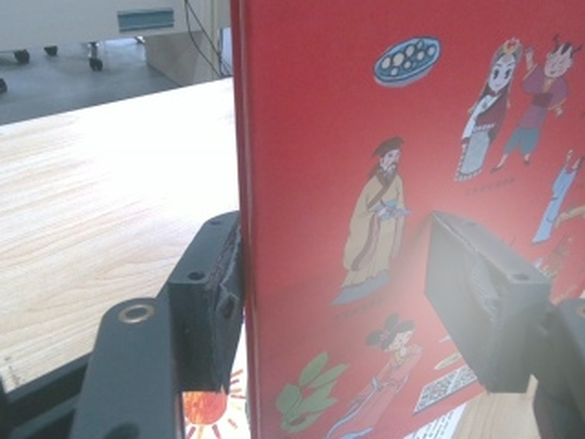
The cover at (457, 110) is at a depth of 8.9 cm.
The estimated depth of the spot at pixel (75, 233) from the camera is 28.6 cm.
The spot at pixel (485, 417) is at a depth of 21.7 cm.
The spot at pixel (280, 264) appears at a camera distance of 8.4 cm.
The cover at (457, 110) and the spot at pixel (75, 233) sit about 27.8 cm from each other.
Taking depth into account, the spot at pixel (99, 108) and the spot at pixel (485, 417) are 45.4 cm apart.
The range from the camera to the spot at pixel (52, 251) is 27.0 cm.
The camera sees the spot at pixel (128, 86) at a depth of 184.4 cm.
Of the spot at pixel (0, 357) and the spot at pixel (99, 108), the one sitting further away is the spot at pixel (99, 108).
